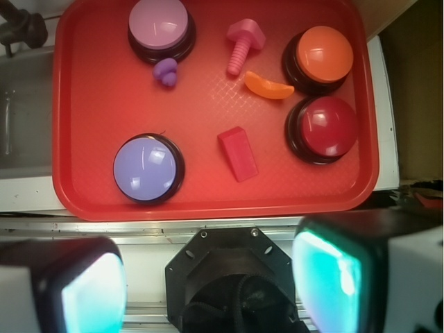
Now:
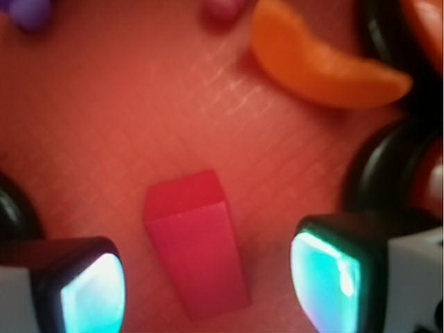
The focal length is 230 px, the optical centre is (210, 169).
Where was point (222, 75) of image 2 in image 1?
[236, 94]
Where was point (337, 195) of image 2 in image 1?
[283, 129]
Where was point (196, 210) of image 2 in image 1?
[236, 133]
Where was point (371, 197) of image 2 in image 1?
[292, 126]
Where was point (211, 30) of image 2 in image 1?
[230, 79]
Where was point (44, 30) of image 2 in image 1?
[171, 86]
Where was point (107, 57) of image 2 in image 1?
[197, 93]
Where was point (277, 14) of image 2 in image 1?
[251, 75]
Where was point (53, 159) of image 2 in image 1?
[183, 130]
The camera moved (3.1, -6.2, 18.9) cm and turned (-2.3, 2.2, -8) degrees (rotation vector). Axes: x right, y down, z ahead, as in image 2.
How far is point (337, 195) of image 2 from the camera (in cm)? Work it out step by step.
Match in image 1: (283, 129)
Lens distortion: small
Corrected for the turn = (283, 129) rotated by (2.3, -2.2, 8) degrees = (279, 130)
Disparity in y = 130 - 195 = -65 px
Pixels from centre = 130 - 169 = -39 px
Depth = (focal length × move down - pixels from centre × move ahead) / disparity = (230 × (-6.2) - (-39) × 18.9) / (-65) = (-1426 - (-737.1)) / (-65) = -688.9 / (-65) = 10.6 cm
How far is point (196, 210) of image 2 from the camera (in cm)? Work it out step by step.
Match in image 1: (236, 133)
Lens distortion: small
Corrected for the turn = (236, 133) rotated by (2.3, -2.2, 8) degrees = (233, 127)
Disparity in y = 127 - 210 = -83 px
Pixels from centre = 127 - 169 = -42 px
Depth = (focal length × move down - pixels from centre × move ahead) / disparity = (230 × (-6.2) - (-42) × 18.9) / (-83) = (-1426 - (-793.8)) / (-83) = -632.2 / (-83) = 7.6 cm
